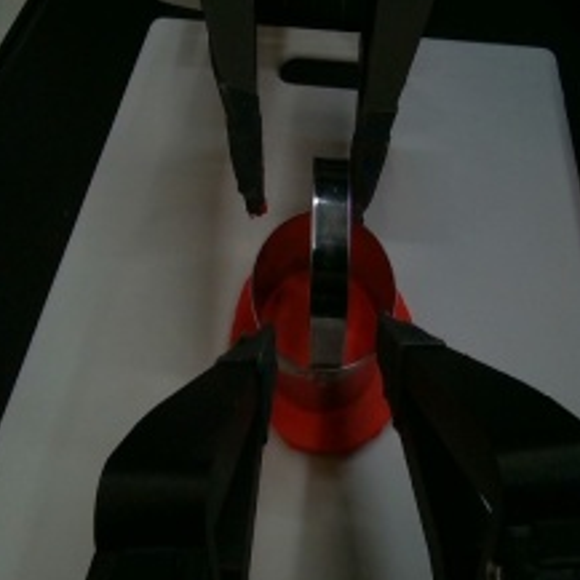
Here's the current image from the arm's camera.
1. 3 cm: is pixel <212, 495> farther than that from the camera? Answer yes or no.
Yes
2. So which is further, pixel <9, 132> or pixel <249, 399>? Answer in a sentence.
Between pixel <9, 132> and pixel <249, 399>, the one lying at greater depth is pixel <9, 132>.
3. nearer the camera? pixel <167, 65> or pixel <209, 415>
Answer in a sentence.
Of pixel <167, 65> and pixel <209, 415>, nearest the camera position is pixel <209, 415>.
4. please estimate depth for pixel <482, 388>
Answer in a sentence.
Pixel <482, 388> is at a depth of 8.9 cm.
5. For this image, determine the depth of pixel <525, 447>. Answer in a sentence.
The distance between the lens and pixel <525, 447> is 7.1 cm.
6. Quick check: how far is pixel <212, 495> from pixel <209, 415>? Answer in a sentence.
The straight-line distance between pixel <212, 495> and pixel <209, 415> is 1.6 cm.
